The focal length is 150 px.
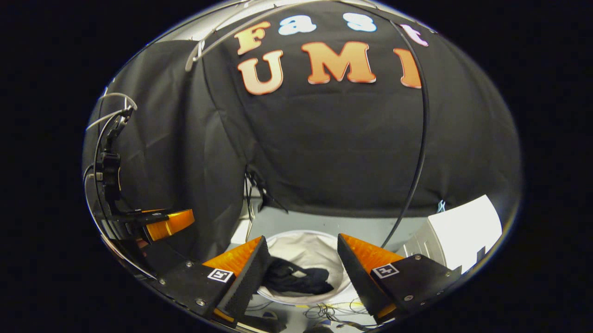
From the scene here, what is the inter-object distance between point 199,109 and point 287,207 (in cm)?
111.2

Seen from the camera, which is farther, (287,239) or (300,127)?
(300,127)

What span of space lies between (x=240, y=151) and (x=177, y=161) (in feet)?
1.602

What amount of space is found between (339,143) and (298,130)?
0.869 feet

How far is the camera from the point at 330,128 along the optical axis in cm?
81.3

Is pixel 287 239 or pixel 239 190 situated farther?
pixel 239 190

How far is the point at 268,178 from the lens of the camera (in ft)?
3.632

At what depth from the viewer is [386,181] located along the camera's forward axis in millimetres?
848

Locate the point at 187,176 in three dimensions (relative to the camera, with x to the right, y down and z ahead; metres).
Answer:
(-0.756, 0.050, 0.811)

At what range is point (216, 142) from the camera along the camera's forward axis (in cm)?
94.2

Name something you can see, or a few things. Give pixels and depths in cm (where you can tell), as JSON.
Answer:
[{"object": "black cable", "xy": [422, 152]}, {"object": "white ribbed panel", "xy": [463, 226]}, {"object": "hamper", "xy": [305, 251], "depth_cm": 63.2}, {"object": "garment", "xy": [296, 280]}]

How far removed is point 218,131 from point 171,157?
0.419 metres

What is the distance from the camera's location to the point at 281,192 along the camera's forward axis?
1.134 metres

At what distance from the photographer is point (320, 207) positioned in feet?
3.603

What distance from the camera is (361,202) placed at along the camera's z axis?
976 mm

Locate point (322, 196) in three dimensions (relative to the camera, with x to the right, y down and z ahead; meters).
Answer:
(0.183, 0.216, 1.042)

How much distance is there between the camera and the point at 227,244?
3.152 ft
